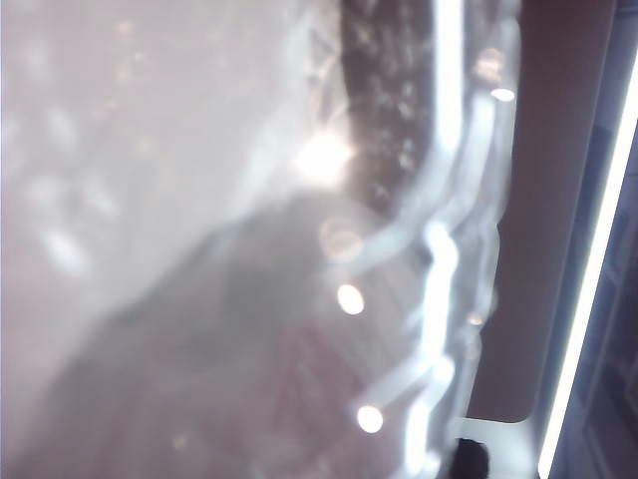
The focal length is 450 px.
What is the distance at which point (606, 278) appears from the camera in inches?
119.43

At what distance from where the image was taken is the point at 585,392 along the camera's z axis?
9.883ft

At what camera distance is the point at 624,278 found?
2.974 metres

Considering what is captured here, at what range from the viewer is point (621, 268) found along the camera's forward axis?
299.1 centimetres

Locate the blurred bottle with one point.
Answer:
[300, 250]
